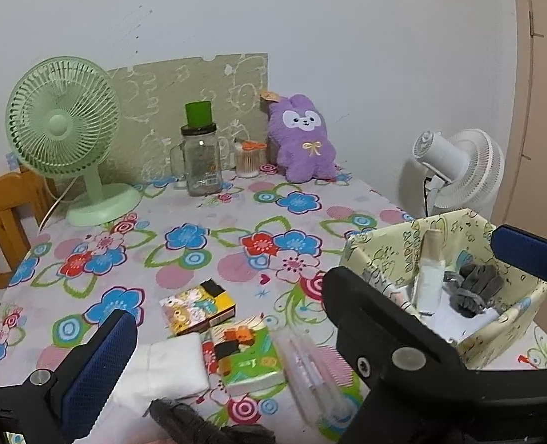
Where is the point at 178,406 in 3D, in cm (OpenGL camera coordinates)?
(-7.1, -13.9, -19.4)

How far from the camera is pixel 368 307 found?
0.072 m

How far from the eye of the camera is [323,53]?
684mm

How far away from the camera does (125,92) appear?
1.935 feet

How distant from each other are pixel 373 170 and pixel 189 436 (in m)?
0.863

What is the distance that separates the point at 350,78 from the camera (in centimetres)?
73.7

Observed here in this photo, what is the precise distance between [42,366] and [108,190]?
0.451 metres

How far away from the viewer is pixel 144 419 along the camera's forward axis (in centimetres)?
21.3

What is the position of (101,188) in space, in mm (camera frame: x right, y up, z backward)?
(-352, 70, -559)

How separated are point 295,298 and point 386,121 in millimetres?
681

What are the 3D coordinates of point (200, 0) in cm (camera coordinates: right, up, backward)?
(-15.7, 49.5, -54.1)

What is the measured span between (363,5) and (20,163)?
943 millimetres

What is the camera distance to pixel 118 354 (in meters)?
0.088

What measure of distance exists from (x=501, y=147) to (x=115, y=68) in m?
1.419

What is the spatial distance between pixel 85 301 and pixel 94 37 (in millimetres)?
557

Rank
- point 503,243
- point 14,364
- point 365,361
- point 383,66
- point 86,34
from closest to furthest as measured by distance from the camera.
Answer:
point 365,361
point 503,243
point 14,364
point 86,34
point 383,66

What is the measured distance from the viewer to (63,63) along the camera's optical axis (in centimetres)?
35.0

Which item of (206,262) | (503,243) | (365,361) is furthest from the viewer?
(206,262)

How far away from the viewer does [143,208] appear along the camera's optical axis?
576 millimetres

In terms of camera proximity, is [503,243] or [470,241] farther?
[470,241]

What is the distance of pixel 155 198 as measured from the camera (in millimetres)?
611

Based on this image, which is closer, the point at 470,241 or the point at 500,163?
the point at 470,241

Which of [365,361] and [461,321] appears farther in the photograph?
[461,321]
